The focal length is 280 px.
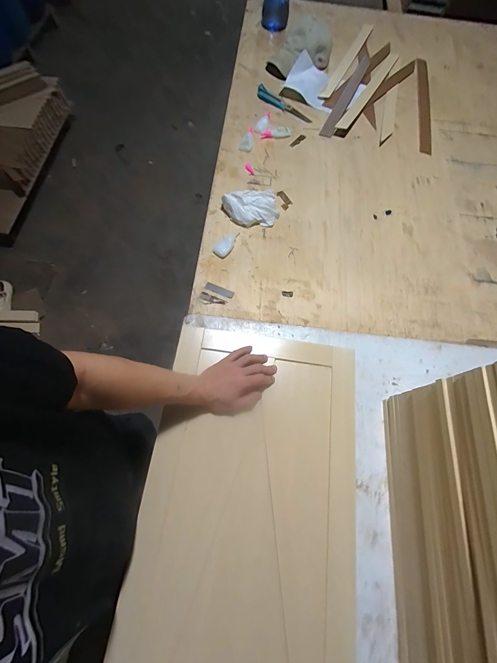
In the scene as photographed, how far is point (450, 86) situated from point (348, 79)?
0.417m

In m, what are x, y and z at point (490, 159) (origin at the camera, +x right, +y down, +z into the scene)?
(0.833, -0.591, 0.955)

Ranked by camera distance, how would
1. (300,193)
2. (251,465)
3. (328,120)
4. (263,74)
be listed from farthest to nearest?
(263,74) → (328,120) → (300,193) → (251,465)

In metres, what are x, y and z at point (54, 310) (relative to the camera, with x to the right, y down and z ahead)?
(-1.079, -0.117, 1.542)

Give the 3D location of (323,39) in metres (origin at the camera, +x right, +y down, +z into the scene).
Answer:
(0.268, -1.046, 0.996)

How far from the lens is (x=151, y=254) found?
1859 millimetres

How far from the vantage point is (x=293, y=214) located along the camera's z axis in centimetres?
83.8

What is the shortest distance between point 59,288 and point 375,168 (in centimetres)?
173.5

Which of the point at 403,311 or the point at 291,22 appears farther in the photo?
the point at 291,22

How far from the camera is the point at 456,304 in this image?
0.741 metres

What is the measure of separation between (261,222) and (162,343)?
0.968 m

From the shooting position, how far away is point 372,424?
61.5 centimetres

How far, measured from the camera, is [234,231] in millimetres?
797

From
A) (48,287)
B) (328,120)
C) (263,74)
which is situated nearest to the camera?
(328,120)

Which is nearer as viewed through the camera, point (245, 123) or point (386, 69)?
point (245, 123)

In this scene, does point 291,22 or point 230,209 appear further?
point 291,22

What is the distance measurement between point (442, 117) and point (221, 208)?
920 millimetres

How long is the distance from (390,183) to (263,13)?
98.3cm

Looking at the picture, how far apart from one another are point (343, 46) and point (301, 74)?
12.58 inches

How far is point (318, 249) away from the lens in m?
0.797

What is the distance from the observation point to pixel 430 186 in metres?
0.900

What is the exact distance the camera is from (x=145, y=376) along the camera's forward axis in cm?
42.5

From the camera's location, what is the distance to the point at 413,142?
3.141 feet
